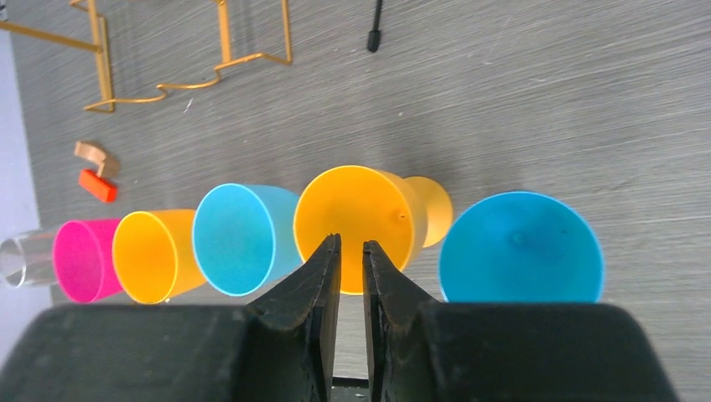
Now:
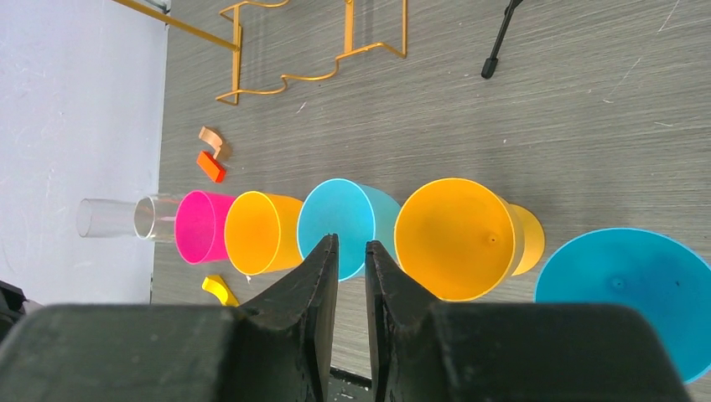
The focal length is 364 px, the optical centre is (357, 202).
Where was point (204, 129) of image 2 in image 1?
[79, 144]
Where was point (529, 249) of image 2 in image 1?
[437, 219]
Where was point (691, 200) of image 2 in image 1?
[568, 148]
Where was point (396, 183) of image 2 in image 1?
[302, 173]
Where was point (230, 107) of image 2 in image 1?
[107, 115]
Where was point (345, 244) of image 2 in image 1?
[252, 249]
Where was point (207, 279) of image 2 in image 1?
hidden
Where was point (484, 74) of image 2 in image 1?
[370, 48]
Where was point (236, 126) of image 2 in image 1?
[118, 136]
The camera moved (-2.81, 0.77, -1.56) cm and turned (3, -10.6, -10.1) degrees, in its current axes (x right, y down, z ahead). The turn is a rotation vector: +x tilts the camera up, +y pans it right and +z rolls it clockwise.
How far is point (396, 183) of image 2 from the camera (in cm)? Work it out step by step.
Same point in image 1: (302, 173)
Lens distortion: small
With the camera's turn undone = (302, 173) rotated by (-3, 10.6, 10.1) degrees = (374, 189)
Parallax in x = 374 - 396 = -22 px
Pixels from centre = 374 - 357 = 17 px
Depth = (focal length × move right - pixels from centre × move ahead) / parallax = (364 × (-2.81) - 17 × (-1.56)) / (-22) = (-1022.84 - (-26.52)) / (-22) = -996.32 / (-22) = 45.3 cm
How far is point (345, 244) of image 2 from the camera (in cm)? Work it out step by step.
Same point in image 1: (252, 249)
Lens distortion: small
With the camera's turn undone = (252, 249) rotated by (-3, 10.6, 10.1) degrees = (313, 254)
Parallax in x = 313 - 345 = -32 px
Pixels from centre = 313 - 357 = -44 px
Depth = (focal length × move right - pixels from centre × move ahead) / parallax = (364 × (-2.81) - (-44) × (-1.56)) / (-32) = (-1022.84 - 68.64) / (-32) = -1091.48 / (-32) = 34.1 cm
